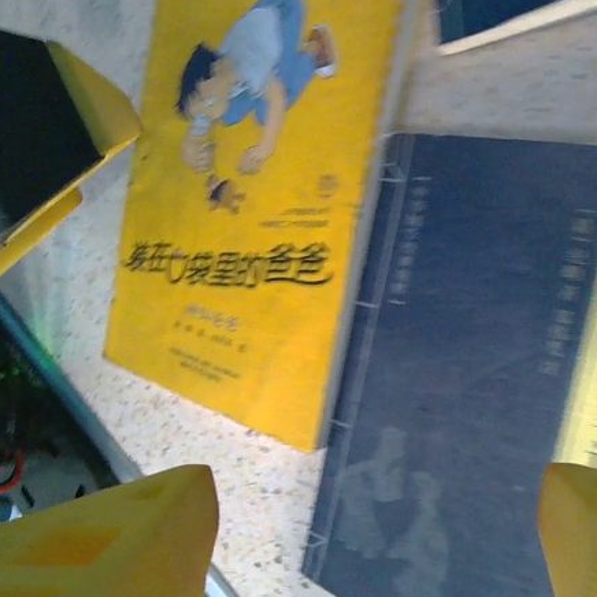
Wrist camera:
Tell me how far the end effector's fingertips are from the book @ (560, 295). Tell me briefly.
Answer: About 10.4 centimeters.
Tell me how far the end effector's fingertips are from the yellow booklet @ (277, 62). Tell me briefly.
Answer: About 18.9 centimeters.
